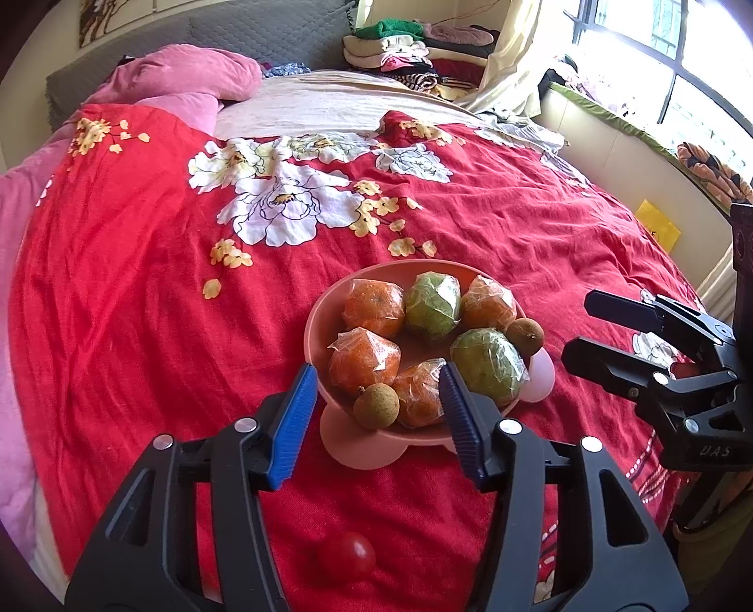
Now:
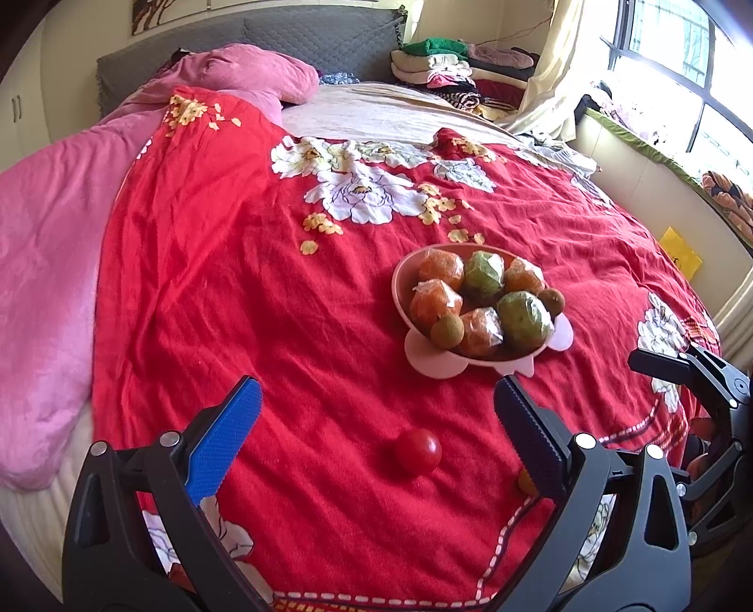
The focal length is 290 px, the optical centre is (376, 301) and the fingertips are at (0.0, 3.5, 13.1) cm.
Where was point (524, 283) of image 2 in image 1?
[488, 314]
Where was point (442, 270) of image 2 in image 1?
[371, 310]
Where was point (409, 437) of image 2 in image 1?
[333, 542]
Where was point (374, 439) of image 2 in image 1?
[296, 541]
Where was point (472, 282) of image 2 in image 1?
[415, 321]
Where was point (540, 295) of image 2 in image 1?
[509, 331]
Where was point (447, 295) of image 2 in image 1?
[374, 354]
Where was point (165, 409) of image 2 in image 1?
[91, 498]
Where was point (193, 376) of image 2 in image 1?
[106, 463]
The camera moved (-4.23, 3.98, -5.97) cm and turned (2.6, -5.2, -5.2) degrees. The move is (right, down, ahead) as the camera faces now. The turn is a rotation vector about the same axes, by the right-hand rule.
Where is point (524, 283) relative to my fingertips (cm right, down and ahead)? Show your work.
Match in image 1: (488, 314)
Lens distortion: small
With the camera's turn undone = (488, 314) rotated by (-2.6, 5.2, 5.2) degrees = (518, 340)
Disparity in y = 340 - 283 = 57 px
Pixels from centre = 340 - 301 = 39 px
Depth = (focal length * move down - pixels from centre * move ahead) / disparity = (290 * 3.98 - 39 * (-5.97)) / 57 = (1154.2 - (-232.83)) / 57 = 1387.03 / 57 = 24.3 cm
Right of the camera ≈ 13.7 cm
Down from the camera ≈ -1.6 cm
From the fingertips = (right, down, depth) - fingertips = (13.7, -1.6, 24.3) - (0.0, 3.5, 13.1) = (13.7, -5.1, 11.2) cm
Would closing now pinch that exact spot? no
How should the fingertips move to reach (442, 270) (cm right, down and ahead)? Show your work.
Match in image 1: (371, 310)
Lens distortion: small
With the camera's turn undone = (371, 310) rotated by (-2.6, 5.2, 5.2) degrees = (396, 324)
Disparity in y = 324 - 270 = 54 px
Pixels from centre = 324 - 301 = 23 px
Depth = (focal length * move down - pixels from centre * move ahead) / disparity = (290 * 3.98 - 23 * (-5.97)) / 54 = (1154.2 - (-137.31)) / 54 = 1291.51 / 54 = 23.9 cm
Right of the camera = (x - centre x) * depth / focal length = (442 - 376) * 23.9 / 290 = 5.4 cm
Down from the camera = (y - centre y) * depth / focal length = (270 - 301) * 23.9 / 290 = -2.6 cm
From the fingertips = (right, down, depth) - fingertips = (5.4, -2.6, 23.9) - (0.0, 3.5, 13.1) = (5.4, -6.1, 10.8) cm
Would closing now pinch that exact spot? no
